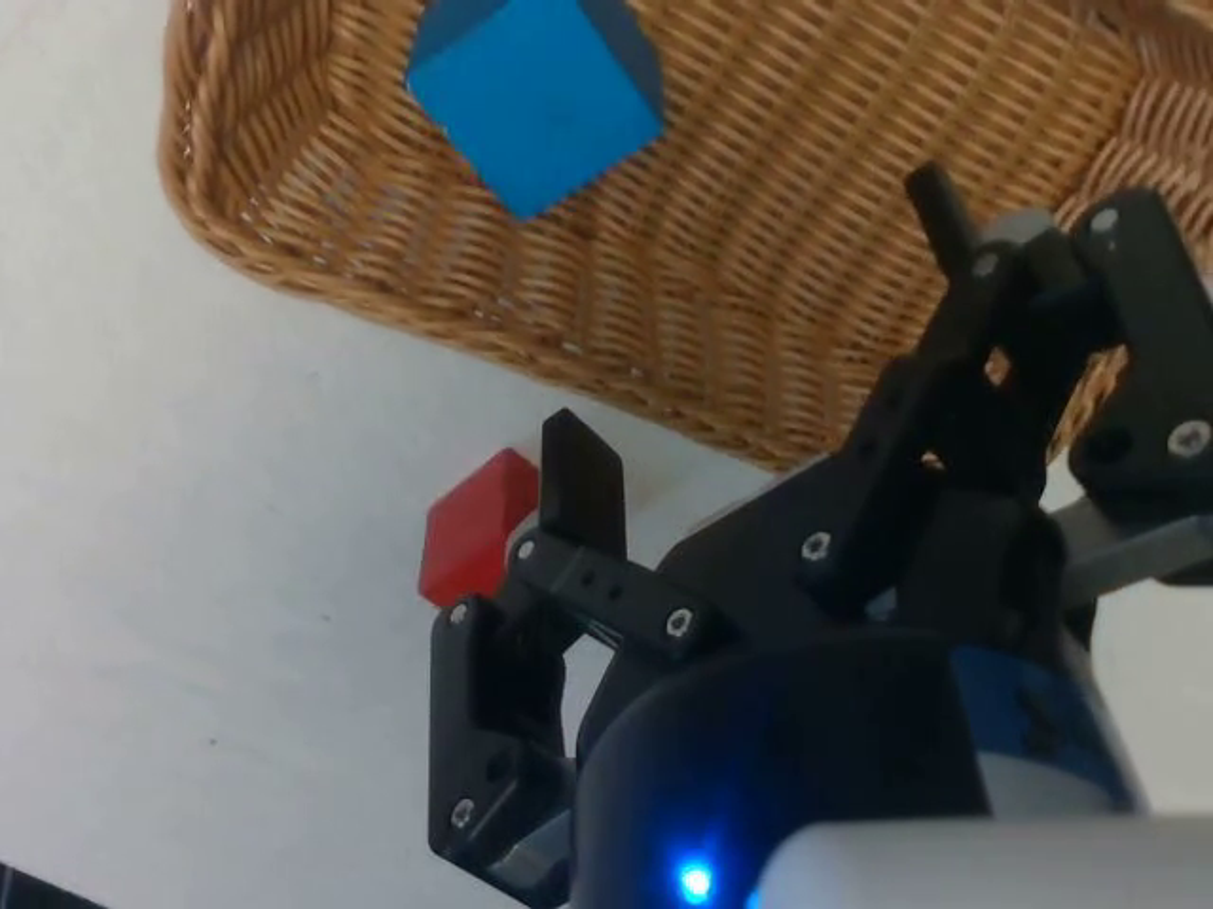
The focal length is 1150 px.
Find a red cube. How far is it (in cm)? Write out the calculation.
Location: (474, 519)
Edge pixels: (438, 604), (512, 448)
Span in the image = √((512 − 438)² + (604 − 448)²) = 173 px
True span ≈ 6.8 cm
Depth = focal length × true span / span in the image = 1150 × 6.8 / 173 = 45.2 cm
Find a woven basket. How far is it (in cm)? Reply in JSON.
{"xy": [730, 288], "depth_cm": 40.1}
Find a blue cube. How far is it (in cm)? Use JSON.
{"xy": [541, 89], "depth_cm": 29.7}
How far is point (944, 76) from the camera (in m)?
0.36
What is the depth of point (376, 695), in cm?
56.4
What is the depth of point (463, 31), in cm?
29.2
